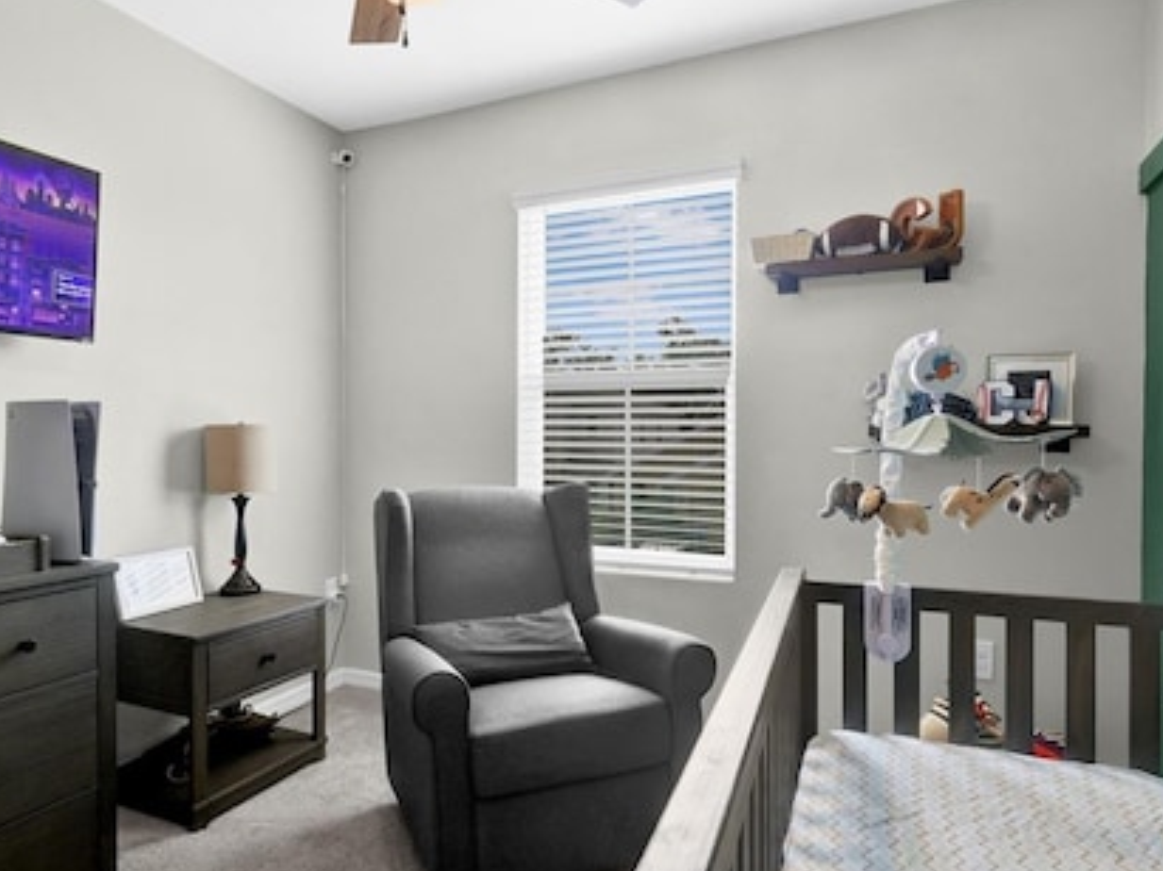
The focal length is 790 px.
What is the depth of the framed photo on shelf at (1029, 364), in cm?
243.2
